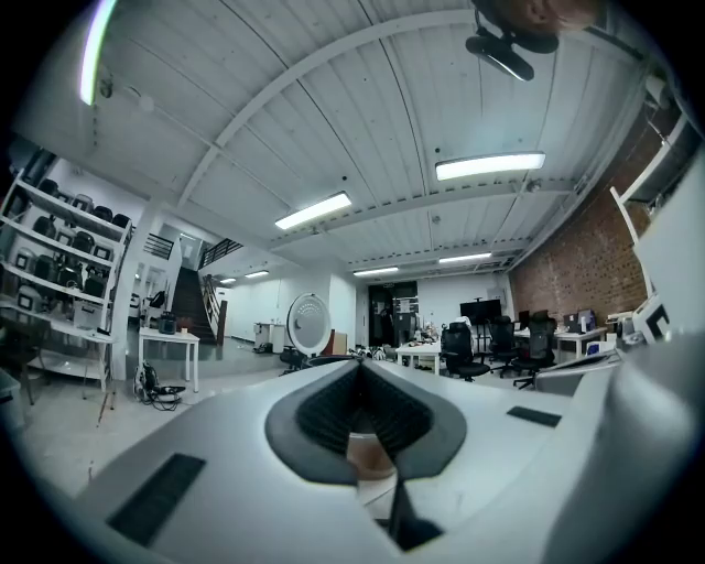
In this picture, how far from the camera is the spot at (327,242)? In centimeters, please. About 361.7 centimeters.
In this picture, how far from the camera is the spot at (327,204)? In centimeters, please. About 184.2 centimeters.
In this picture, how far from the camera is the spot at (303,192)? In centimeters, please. About 214.8 centimeters.
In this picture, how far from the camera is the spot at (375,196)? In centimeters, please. About 226.4 centimeters.
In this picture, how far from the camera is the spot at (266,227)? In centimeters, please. About 295.3 centimeters.
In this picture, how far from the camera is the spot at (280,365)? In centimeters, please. About 345.2 centimeters.
